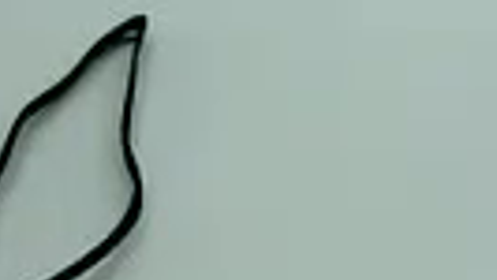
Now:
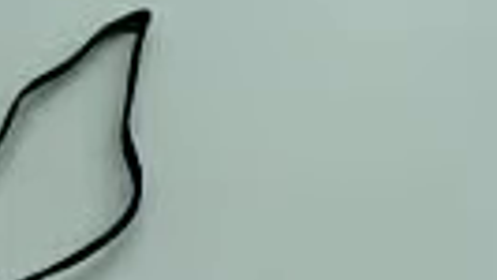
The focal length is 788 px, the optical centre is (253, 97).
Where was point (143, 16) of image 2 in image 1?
[139, 22]
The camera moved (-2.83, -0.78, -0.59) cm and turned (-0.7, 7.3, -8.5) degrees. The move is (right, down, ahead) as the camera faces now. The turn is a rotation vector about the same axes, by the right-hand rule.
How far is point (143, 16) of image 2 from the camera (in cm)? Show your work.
In image 1: (139, 22)
Lens distortion: small
With the camera's turn undone = (139, 22) rotated by (0.7, -7.3, 8.5) degrees = (48, -14)
Shift in x = 48 - 143 = -95 px
Pixels from centre = 48 - 253 = -205 px
Depth = (focal length * move right - pixels from centre * move ahead) / shift = (788 * (-2.83) - (-205) * (-0.59)) / (-95) = (-2230.04 - 120.95) / (-95) = -2350.99 / (-95) = 24.7 cm
